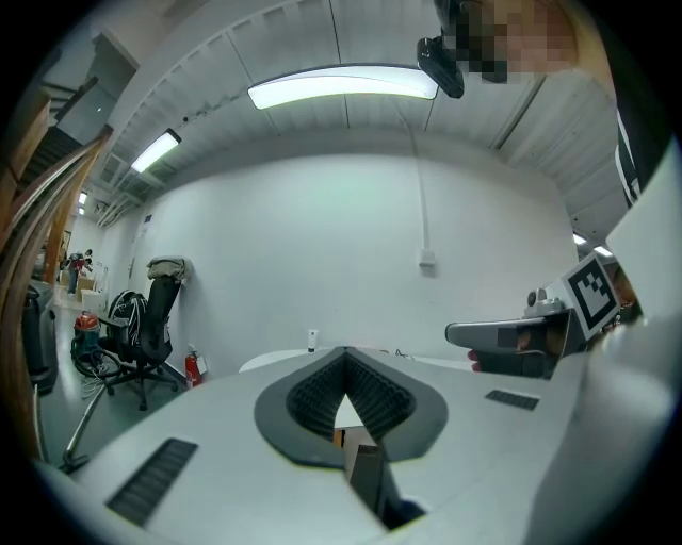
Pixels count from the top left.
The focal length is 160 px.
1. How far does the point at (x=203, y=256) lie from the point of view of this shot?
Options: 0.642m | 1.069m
1.069m
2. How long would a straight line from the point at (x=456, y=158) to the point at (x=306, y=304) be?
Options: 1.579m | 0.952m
1.579m
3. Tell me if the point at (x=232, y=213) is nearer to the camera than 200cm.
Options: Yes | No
Yes
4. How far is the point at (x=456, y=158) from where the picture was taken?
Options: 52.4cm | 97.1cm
97.1cm
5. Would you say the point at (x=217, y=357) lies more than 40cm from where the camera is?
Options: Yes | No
Yes
